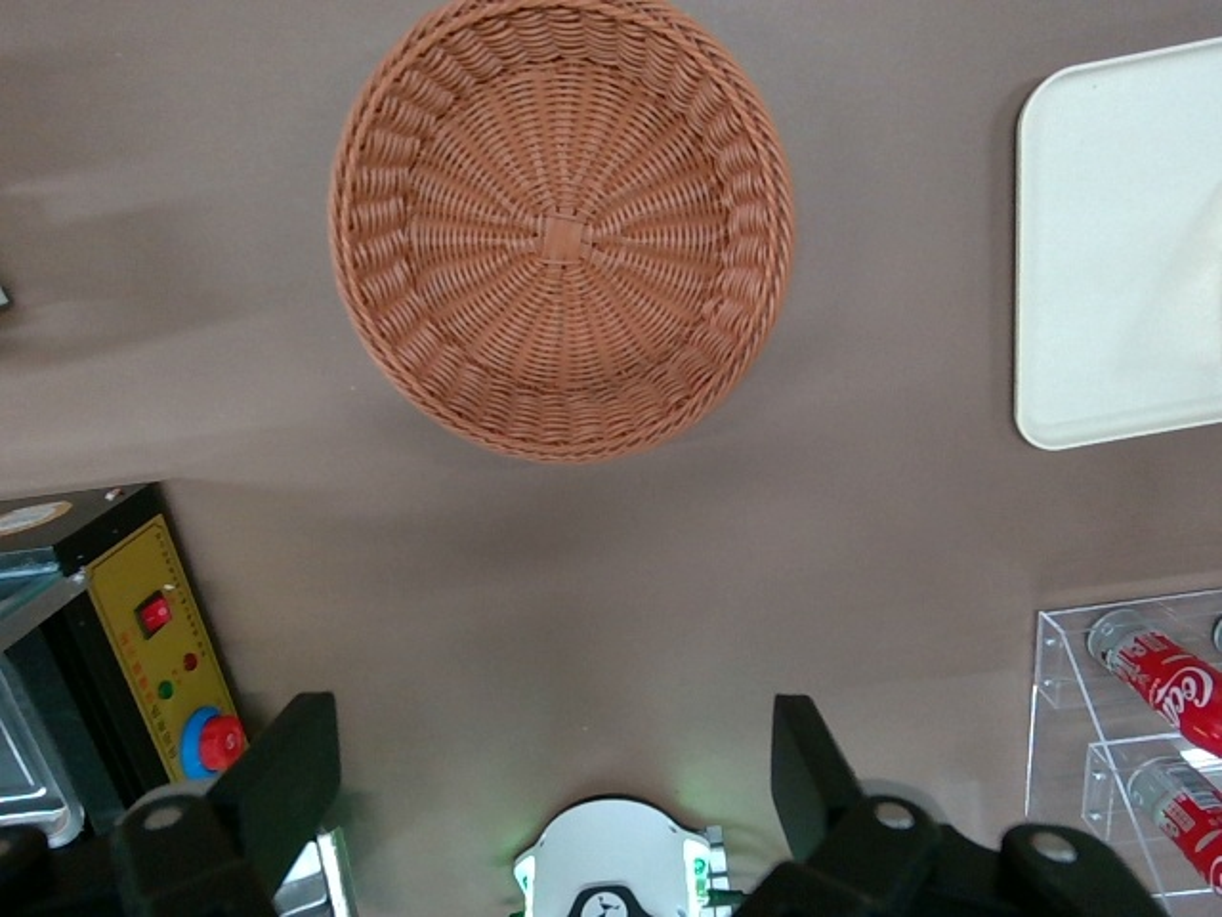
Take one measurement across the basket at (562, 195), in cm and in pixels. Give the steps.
Real span: about 28.9 cm
Edge pixels: (331, 231), (793, 231)
Apparent span = 793 - 331 = 462 px
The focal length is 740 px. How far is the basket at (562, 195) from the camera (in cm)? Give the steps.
Distance from the camera = focal length * real span / apparent span = 740 * 28.9 / 462 = 46.3 cm
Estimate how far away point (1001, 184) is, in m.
0.508
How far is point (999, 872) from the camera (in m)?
0.098
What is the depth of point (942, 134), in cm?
49.7
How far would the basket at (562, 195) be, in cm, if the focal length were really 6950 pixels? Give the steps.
Distance from the camera = focal length * real span / apparent span = 6950 * 28.9 / 462 = 434.8 cm
